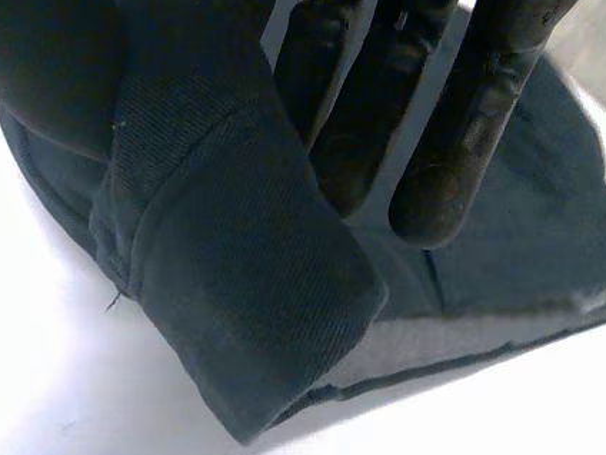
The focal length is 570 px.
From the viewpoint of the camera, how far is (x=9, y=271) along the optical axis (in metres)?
0.183

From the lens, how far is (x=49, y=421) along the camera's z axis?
0.531 feet

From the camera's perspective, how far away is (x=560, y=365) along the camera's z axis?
0.298m

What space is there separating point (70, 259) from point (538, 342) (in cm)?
23.6

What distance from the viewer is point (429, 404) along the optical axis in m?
0.237

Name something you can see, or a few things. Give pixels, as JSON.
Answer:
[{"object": "shorts", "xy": [246, 308]}]

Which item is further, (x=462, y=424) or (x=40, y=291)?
(x=462, y=424)

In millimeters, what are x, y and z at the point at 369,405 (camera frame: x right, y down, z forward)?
(26, 70, 223)

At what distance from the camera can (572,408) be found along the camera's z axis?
0.917 feet

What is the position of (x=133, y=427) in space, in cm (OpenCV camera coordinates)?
(-5.3, 6.3, 17.3)

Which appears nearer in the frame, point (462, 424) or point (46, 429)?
point (46, 429)

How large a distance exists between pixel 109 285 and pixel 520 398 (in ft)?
0.632

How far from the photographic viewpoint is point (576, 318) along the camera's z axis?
12.92 inches

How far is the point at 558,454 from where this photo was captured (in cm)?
25.5

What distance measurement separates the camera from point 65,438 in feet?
0.530

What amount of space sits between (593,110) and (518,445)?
18.21 inches

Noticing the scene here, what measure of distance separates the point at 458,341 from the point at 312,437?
3.91 inches
